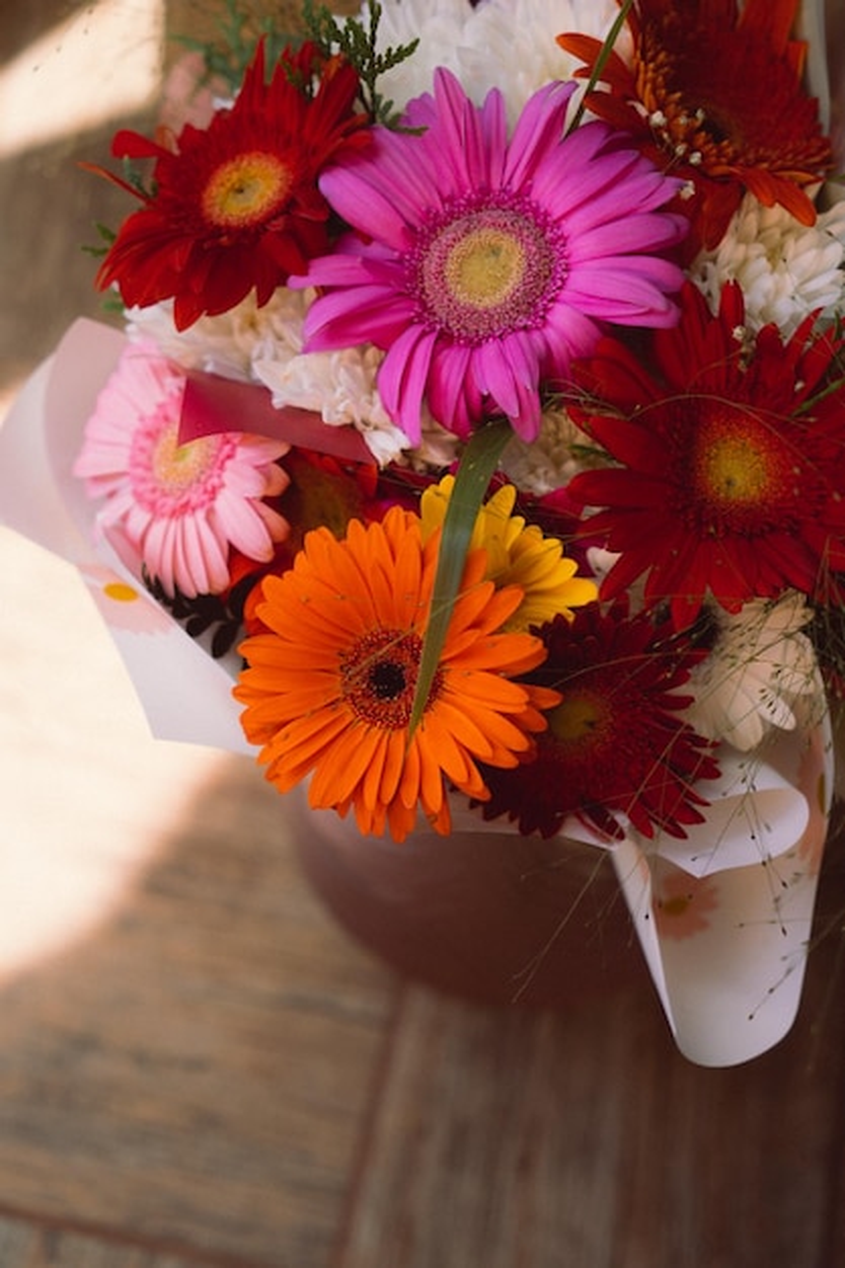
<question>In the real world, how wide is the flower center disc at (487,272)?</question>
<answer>4.2cm</answer>
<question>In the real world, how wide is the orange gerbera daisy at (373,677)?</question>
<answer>8.5cm</answer>
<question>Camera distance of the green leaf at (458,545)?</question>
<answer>53.6cm</answer>
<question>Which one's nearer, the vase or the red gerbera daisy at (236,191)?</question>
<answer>the red gerbera daisy</answer>
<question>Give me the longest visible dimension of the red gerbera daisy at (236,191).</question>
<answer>9.1cm</answer>
